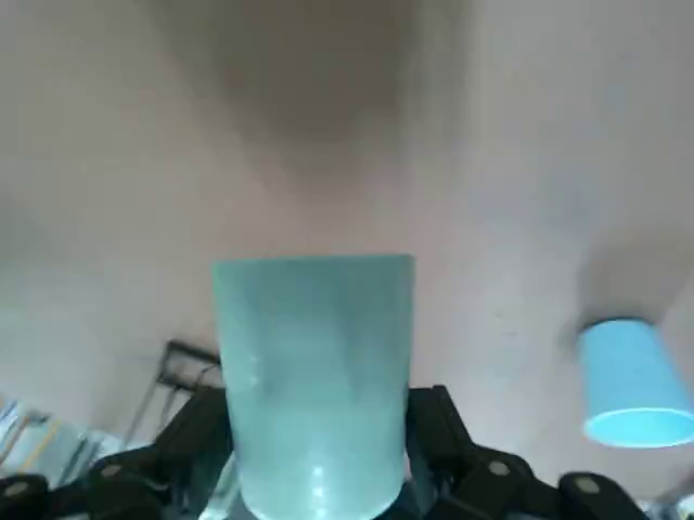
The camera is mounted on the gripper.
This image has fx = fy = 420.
* **deeper object, pixel (551,138) vs pixel (37,203):** Pixel (37,203)
* **est. distance pixel (194,284) to pixel (5,200):** 169 millimeters
* **pixel (194,284) observed depth:** 403 millimeters
* **pixel (5,200) or pixel (466,195) in front:** Pixel (466,195)
* **pixel (201,237) camera depth:** 351 millimeters
* **3D distance between pixel (37,203) and pixel (466,195):** 348 millimeters
